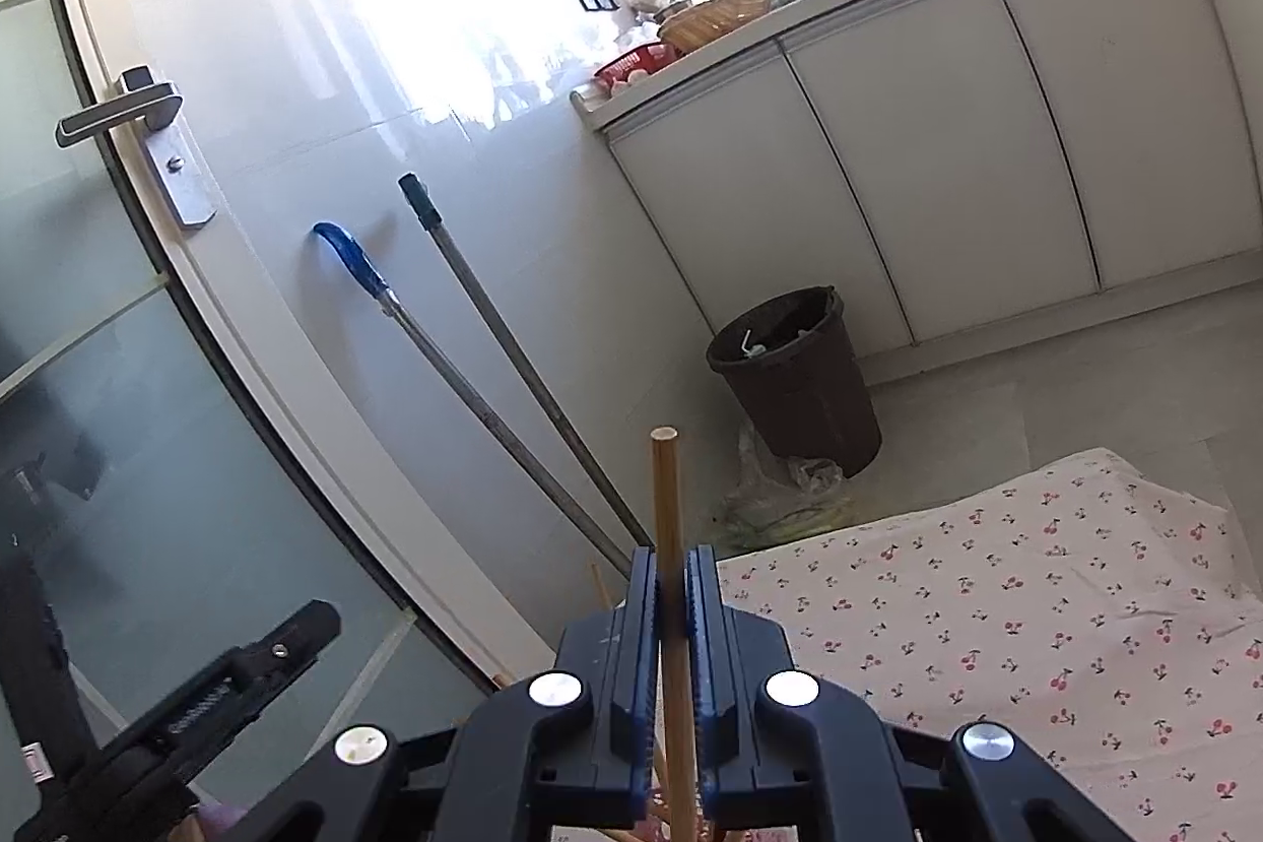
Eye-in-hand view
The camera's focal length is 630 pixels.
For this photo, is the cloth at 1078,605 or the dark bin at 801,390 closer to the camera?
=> It's the cloth.
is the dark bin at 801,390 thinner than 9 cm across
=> No.
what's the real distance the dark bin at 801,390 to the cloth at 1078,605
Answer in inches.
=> 26.6 in
